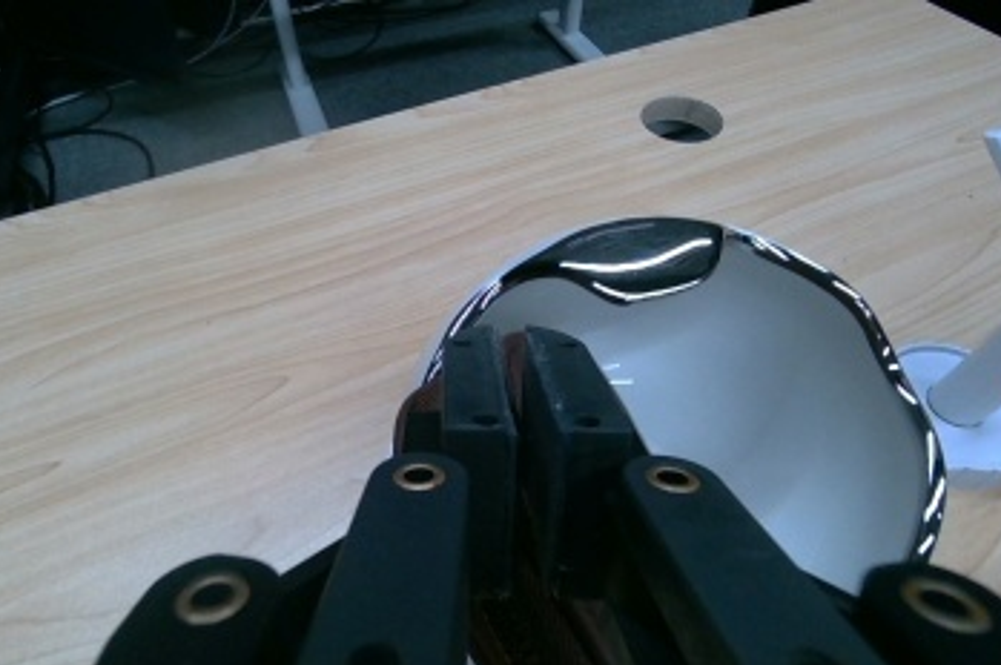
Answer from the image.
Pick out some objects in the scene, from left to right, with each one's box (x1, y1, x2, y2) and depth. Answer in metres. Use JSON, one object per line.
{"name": "black cable", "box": [11, 166, 49, 215], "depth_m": 1.436}
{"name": "black cable", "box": [32, 140, 57, 206], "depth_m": 1.442}
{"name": "white plastic stand", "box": [270, 0, 330, 138], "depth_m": 1.556}
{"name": "shiny metal bowl", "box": [422, 218, 944, 593], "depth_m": 0.197}

